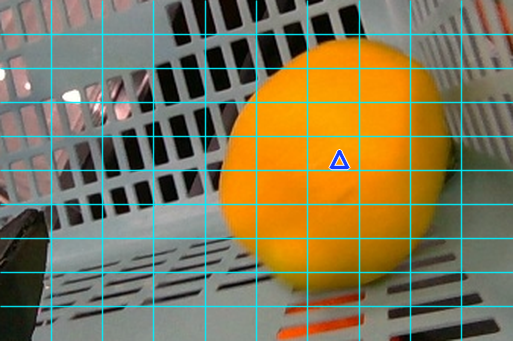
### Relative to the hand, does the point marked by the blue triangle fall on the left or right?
right

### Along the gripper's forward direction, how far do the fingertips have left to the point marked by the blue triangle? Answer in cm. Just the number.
7.0

